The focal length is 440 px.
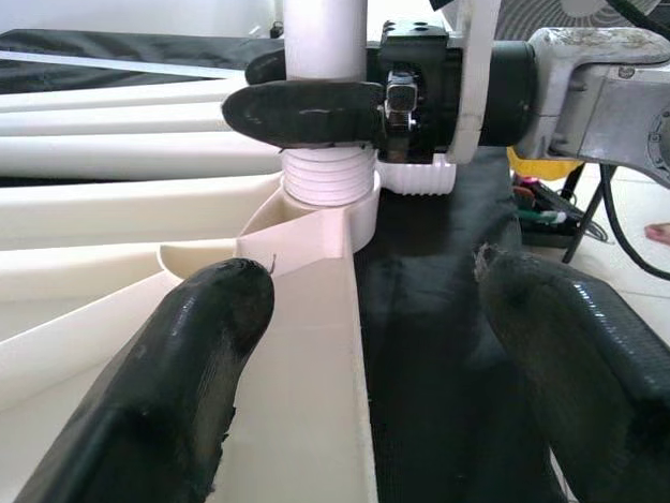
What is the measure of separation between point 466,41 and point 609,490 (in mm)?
155

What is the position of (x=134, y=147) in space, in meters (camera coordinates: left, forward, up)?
(0.126, 0.276, 0.066)

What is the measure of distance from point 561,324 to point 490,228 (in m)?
0.214

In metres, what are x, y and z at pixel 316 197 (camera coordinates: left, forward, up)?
(0.009, 0.215, 0.026)

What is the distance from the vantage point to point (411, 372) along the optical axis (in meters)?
0.200

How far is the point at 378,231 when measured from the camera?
276 millimetres

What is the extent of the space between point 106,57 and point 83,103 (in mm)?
329

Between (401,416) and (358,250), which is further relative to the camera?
(358,250)

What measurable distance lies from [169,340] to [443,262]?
207mm

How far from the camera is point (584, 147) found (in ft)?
0.618

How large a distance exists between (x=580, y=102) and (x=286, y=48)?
12.5cm

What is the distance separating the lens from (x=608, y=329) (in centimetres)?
6.2

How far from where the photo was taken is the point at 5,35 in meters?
0.659

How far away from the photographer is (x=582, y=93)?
6.97 inches

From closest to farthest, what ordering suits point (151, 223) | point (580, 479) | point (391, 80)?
point (580, 479)
point (391, 80)
point (151, 223)

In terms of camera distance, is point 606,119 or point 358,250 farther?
point 358,250

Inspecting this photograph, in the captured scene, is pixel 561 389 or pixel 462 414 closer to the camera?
pixel 561 389

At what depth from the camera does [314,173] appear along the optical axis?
20.7 centimetres

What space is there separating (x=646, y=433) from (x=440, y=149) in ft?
0.517

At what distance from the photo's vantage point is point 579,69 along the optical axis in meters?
0.173

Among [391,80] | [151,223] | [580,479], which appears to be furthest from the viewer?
[151,223]

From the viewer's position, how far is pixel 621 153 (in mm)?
185

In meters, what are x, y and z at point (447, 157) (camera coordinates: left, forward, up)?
(-0.051, 0.197, 0.043)
